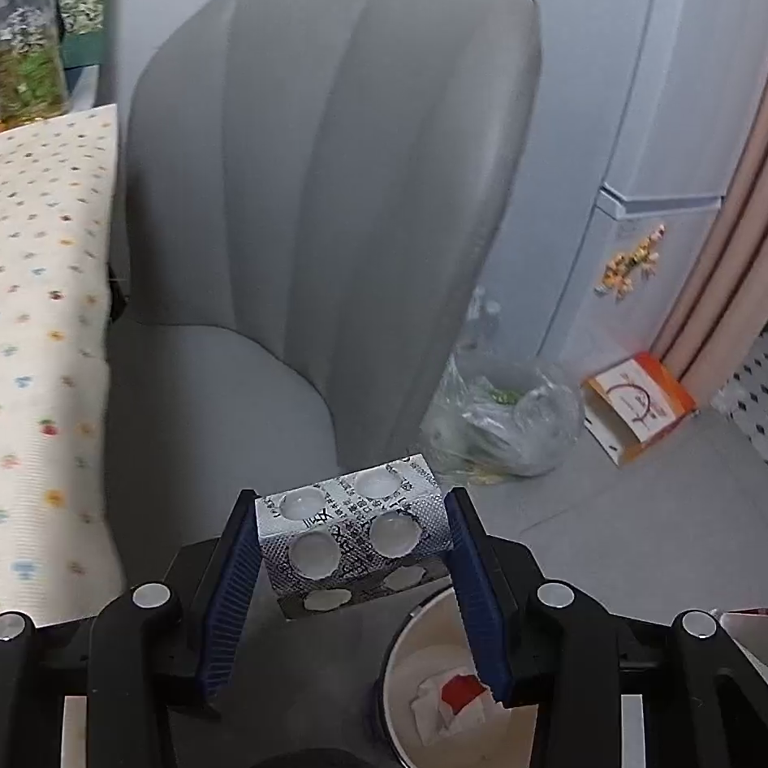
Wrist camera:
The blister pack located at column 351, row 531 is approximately 0.04 m in width.
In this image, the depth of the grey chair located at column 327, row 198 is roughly 0.47 m.
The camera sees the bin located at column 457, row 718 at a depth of 0.55 m.
